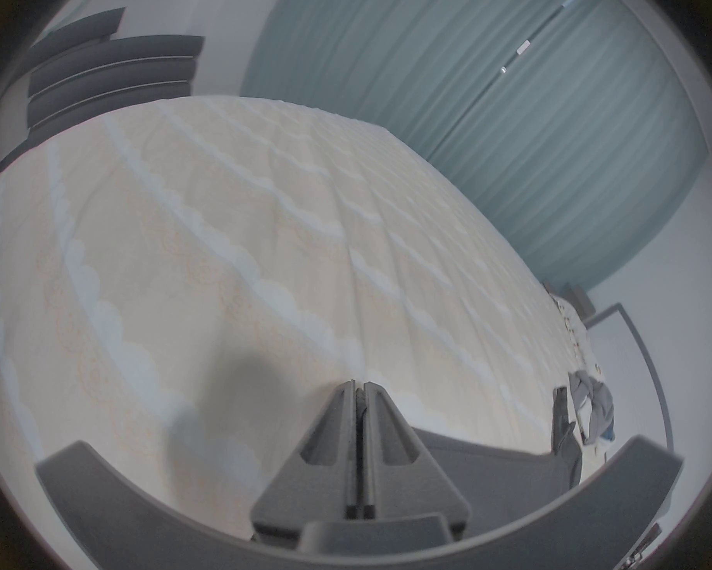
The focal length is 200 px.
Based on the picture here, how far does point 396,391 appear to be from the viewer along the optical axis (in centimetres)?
11.8

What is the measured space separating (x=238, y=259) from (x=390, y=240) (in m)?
0.151

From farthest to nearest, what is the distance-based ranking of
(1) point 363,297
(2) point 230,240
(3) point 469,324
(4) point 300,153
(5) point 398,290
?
(4) point 300,153, (3) point 469,324, (5) point 398,290, (1) point 363,297, (2) point 230,240

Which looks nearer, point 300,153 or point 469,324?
point 469,324

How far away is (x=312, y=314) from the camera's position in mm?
118

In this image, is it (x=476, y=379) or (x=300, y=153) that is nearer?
(x=476, y=379)

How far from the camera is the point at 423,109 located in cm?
94.7

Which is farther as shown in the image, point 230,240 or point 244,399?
point 230,240

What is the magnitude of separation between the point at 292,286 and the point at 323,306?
0.074 ft

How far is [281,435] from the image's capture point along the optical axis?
75 millimetres

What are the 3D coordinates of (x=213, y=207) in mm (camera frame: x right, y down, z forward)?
(-104, -56, 123)

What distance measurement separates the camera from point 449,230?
0.350 metres

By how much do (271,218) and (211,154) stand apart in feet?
0.370

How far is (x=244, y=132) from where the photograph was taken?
20.3cm

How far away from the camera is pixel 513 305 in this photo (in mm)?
349

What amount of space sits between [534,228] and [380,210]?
1524 millimetres

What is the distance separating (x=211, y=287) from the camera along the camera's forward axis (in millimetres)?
94

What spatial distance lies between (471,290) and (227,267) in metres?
0.280

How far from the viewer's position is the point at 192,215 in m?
0.110

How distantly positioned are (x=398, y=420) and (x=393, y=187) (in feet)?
1.124

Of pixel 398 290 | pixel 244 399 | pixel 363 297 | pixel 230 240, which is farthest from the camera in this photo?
pixel 398 290

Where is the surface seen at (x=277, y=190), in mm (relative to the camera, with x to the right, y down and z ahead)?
(-72, -86, 166)

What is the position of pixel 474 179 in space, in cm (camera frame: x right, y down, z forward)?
(75.8, -67.7, 108.7)
